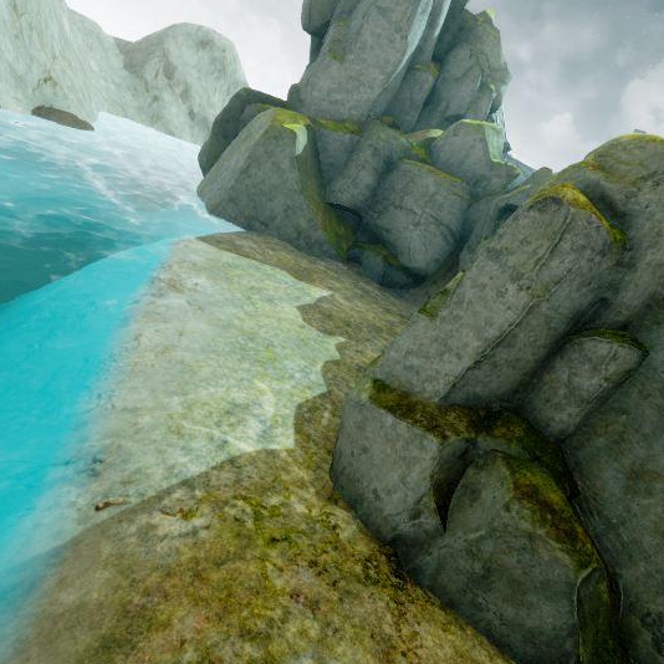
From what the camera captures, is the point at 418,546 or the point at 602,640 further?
the point at 418,546

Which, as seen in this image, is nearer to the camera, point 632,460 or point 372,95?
point 632,460

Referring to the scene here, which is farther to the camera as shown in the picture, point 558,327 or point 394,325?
point 394,325

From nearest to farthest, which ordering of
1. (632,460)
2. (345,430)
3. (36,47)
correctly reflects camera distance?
1. (632,460)
2. (345,430)
3. (36,47)

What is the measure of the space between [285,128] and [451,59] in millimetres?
13291

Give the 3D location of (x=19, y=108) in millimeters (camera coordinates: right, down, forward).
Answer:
(-16716, -11999, 21071)

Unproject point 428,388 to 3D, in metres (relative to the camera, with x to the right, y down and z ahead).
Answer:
(1.28, 0.73, 5.28)

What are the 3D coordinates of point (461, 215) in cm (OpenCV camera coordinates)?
(623, -560, 1858)

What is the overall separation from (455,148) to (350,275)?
7969 millimetres

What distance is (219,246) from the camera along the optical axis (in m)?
14.2

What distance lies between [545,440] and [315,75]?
2082 centimetres

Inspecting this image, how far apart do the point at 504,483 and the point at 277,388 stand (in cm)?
447

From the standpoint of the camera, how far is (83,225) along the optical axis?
857 inches

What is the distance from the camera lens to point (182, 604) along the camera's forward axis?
3.71 meters

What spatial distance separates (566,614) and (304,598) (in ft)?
8.03

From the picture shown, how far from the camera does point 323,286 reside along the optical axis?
49.7ft

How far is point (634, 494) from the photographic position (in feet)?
13.7

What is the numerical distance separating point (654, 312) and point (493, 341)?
1.81 meters

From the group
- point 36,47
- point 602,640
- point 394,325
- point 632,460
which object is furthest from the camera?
point 36,47

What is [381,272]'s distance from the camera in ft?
63.4

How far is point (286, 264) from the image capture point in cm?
1572

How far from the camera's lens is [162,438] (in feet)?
18.4

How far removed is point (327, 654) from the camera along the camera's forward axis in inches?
141
